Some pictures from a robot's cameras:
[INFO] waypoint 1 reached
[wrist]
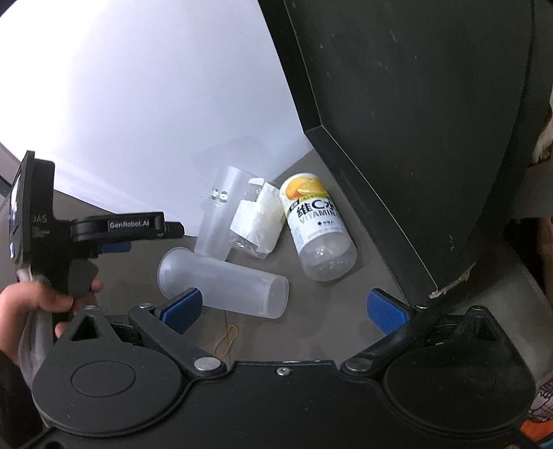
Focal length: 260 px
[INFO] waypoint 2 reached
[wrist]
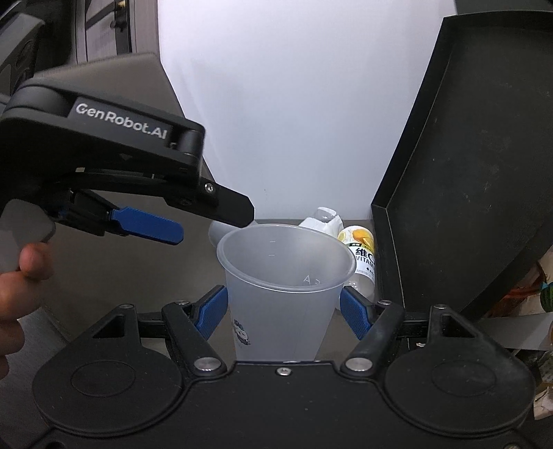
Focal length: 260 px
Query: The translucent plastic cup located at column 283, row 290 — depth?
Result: 10.4 cm
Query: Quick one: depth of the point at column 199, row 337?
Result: 7.2 cm
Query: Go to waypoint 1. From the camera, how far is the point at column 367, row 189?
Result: 30.4 cm
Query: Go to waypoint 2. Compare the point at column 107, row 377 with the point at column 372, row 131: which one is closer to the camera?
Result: the point at column 107, row 377
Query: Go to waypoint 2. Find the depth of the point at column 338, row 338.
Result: 29.9 cm
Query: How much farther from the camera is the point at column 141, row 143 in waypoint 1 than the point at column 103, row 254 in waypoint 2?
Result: 10.3 cm
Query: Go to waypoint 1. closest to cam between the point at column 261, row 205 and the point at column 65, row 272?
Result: the point at column 65, row 272
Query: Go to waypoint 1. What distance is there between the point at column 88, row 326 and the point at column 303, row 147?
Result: 43.1 cm
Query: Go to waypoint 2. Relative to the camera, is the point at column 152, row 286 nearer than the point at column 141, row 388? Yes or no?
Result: no
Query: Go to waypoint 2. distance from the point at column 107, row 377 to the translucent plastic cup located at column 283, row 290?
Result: 7.4 cm
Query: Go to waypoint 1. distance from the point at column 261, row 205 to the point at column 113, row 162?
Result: 26.7 cm
